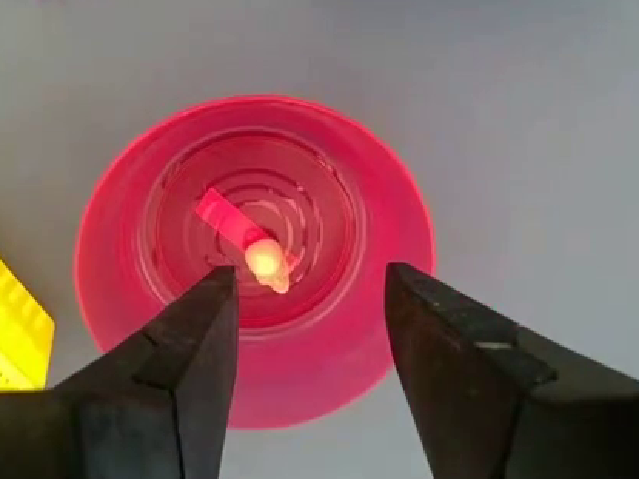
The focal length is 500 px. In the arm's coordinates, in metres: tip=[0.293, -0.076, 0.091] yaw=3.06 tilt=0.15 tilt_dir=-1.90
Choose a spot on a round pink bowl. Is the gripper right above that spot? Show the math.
Round pink bowl: pixel (304, 362)
Spot straight below the gripper: (279, 204)
Gap right in the picture ~ 0.009 m
Gap up in the picture ~ -0.061 m
Picture right, in the arm's axes = (cos(yaw), sin(yaw)) = (cos(3.06), sin(3.06)) = (-0.997, 0.082)
Picture up, in the arm's axes = (-sin(yaw), cos(yaw)) = (-0.082, -0.997)
Move = gap right * picture right + gap up * picture up = 0.009 * (-0.997, 0.082) + (-0.061) * (-0.082, -0.997) = (-0.004, 0.062) m
New position = tip + move = (0.293, -0.076) + (-0.004, 0.062) = (0.289, -0.014) m
Length of the move = sqrt((-0.004)**2 + 0.062**2) = 0.062 m
Lined up (within 0.02 m)? 0.062 >= 0.02, so no
